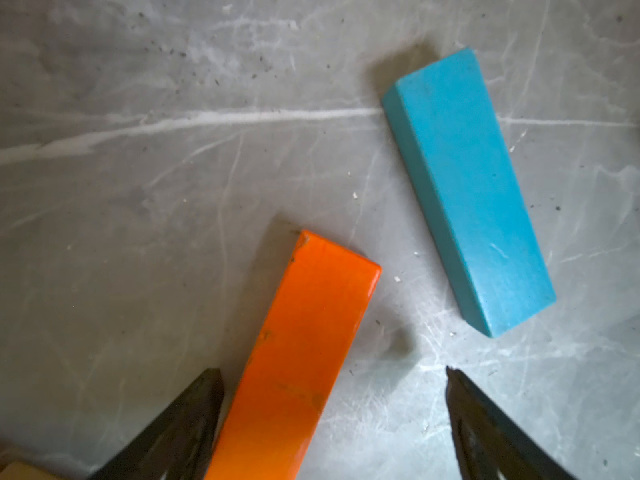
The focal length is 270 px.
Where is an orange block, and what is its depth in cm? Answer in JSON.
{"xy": [300, 353], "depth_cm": 8.6}
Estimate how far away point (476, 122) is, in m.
0.090
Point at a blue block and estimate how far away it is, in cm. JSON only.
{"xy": [467, 191], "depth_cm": 9.1}
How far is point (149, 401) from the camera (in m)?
0.094
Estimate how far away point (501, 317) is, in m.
0.095
